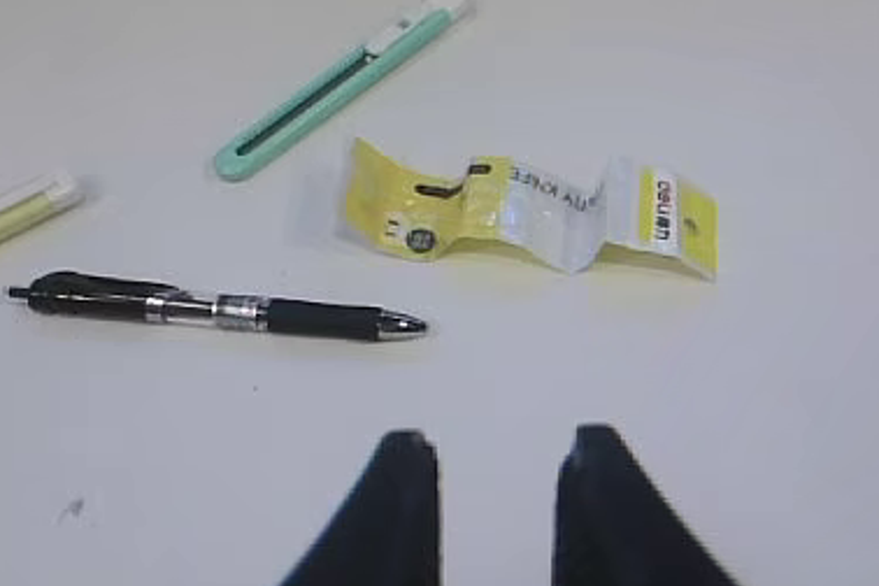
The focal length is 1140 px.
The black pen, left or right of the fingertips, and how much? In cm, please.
My estimate is 9 centimeters to the left.
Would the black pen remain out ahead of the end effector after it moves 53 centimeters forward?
No
